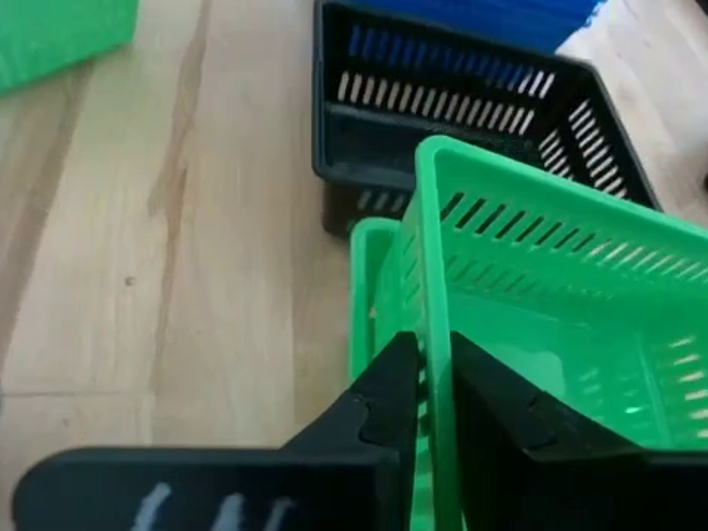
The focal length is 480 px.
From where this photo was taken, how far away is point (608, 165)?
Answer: 227 mm or so.
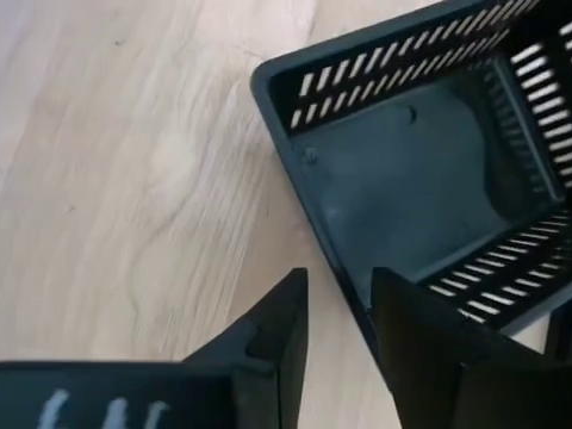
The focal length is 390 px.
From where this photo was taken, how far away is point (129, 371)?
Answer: 35 mm or so.
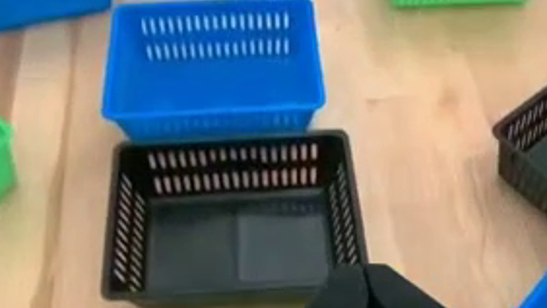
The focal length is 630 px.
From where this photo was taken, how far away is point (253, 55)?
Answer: 514 mm or so.
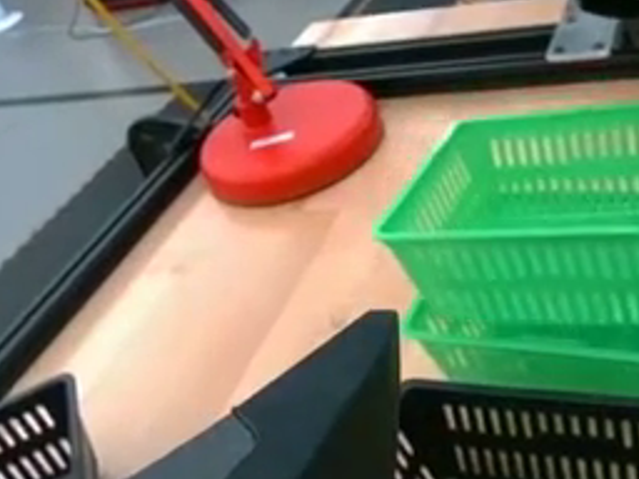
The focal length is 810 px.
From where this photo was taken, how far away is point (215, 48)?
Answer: 643 mm or so.
